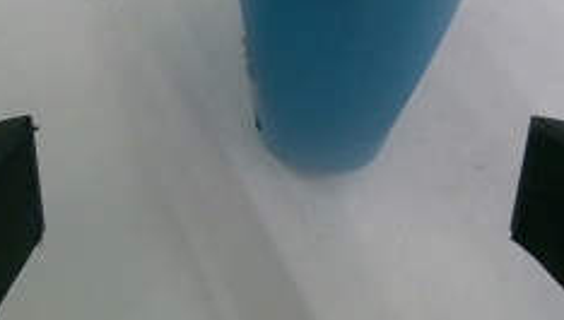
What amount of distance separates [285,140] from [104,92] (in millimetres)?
80

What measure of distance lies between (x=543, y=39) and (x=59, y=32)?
18.3 centimetres

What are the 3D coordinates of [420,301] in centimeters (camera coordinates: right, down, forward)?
(4.3, 4.4, 17.4)

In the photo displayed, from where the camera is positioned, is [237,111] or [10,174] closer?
[10,174]

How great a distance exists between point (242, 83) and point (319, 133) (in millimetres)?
61

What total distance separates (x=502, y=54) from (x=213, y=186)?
0.373ft

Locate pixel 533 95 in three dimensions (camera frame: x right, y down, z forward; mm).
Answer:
(87, -23, 189)

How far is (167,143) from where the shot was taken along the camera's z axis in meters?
0.188

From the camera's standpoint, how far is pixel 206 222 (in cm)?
18.1

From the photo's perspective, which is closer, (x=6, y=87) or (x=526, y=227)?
(x=526, y=227)

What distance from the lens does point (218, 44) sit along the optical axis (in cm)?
19.7

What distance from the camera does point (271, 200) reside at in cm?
18.2

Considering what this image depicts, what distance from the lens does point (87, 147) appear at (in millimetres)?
188

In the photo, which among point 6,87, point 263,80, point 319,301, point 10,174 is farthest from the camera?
point 6,87

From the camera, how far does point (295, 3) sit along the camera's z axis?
9.4 cm

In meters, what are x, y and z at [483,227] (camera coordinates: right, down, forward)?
(0.064, 0.021, 0.179)

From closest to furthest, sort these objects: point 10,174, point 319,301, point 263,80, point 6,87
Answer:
point 10,174
point 263,80
point 319,301
point 6,87

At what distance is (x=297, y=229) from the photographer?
0.180m

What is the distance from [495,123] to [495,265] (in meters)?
0.047

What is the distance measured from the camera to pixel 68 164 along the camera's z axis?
0.187 metres

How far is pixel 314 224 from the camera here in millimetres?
180

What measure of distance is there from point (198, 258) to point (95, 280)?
36 millimetres

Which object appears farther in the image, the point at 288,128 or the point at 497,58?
the point at 497,58
